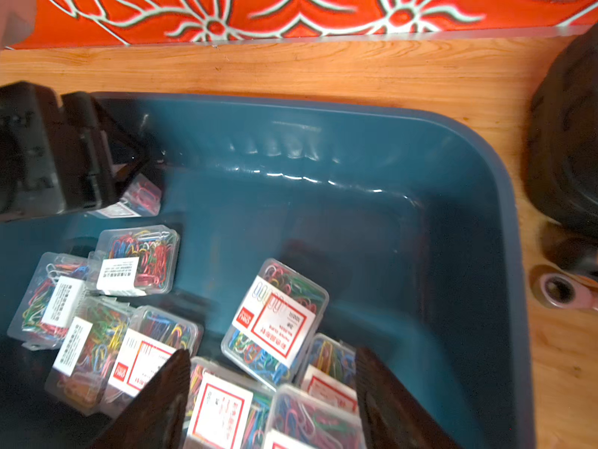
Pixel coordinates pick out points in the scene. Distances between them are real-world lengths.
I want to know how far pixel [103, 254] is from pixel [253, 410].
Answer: Somewhere around 0.171 m.
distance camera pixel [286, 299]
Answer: I'd estimate 0.174 m.
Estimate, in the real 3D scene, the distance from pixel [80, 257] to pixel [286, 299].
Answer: Approximately 0.192 m.
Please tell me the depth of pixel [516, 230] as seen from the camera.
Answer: Roughly 0.138 m from the viewpoint.
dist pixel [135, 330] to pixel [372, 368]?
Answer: Estimated: 0.175 m.
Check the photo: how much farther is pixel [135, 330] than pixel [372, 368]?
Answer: Something like 0.089 m.
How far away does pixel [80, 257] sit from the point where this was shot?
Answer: 0.208 m from the camera.
